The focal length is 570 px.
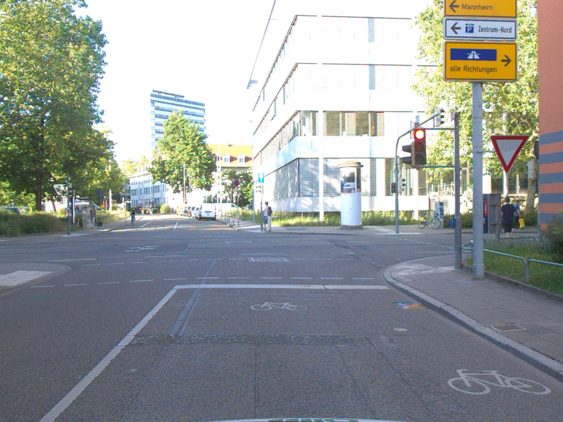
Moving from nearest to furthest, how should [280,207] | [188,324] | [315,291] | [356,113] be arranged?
[188,324] < [315,291] < [356,113] < [280,207]

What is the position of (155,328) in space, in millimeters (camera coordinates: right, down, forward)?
(-1651, 1463, 7423)

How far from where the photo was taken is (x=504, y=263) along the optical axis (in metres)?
11.8

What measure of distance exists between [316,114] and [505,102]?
15.6 meters

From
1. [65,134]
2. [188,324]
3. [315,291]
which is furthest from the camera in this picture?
[65,134]

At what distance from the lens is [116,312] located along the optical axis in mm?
8662

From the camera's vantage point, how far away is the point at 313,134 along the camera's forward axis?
47326 millimetres

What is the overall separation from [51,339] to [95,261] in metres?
10.5

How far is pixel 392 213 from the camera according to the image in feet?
136

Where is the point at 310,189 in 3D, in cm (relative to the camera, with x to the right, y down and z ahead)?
(246, -175, 4726)

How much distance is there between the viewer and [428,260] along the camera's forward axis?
16.1 metres

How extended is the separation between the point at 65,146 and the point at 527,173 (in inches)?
1177

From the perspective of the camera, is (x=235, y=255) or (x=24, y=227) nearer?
(x=235, y=255)

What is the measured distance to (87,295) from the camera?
10731 millimetres

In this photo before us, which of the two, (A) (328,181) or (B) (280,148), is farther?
(B) (280,148)

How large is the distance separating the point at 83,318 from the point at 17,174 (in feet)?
131

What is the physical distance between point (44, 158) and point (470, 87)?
38.1 metres

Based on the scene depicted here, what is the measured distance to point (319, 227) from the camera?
38.7m

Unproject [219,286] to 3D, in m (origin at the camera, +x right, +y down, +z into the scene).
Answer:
(-1.21, 1.41, 11.11)

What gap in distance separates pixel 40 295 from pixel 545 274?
9418 millimetres

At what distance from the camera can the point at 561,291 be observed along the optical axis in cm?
898

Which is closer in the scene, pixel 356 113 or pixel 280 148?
pixel 356 113

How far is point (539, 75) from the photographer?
17130 millimetres
